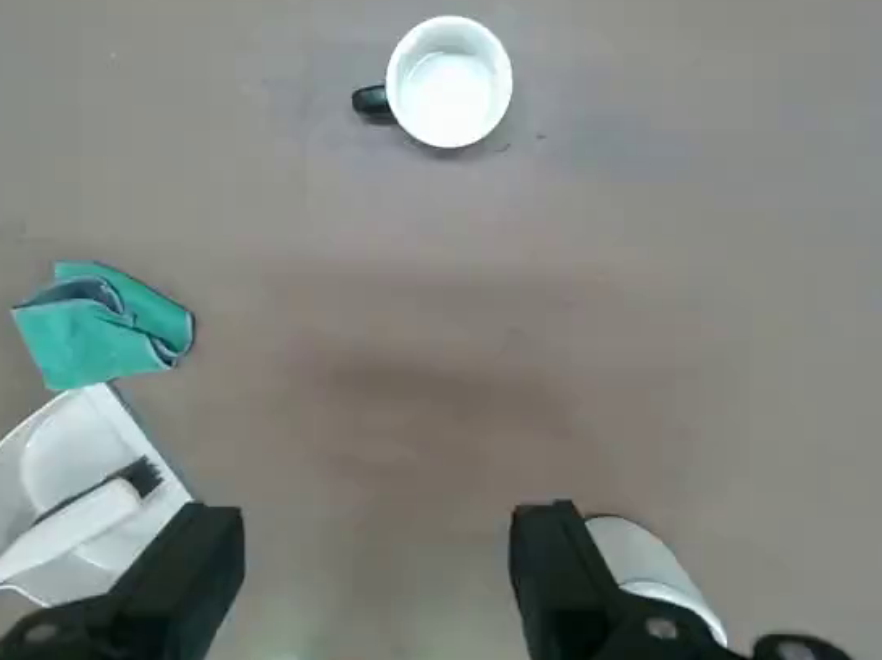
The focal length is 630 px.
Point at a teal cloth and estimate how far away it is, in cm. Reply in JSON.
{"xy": [99, 326], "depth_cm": 55.9}
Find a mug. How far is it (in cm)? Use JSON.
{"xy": [446, 89], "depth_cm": 54.3}
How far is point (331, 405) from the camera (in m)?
0.627
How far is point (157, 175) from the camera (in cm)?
57.1
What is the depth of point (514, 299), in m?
0.599
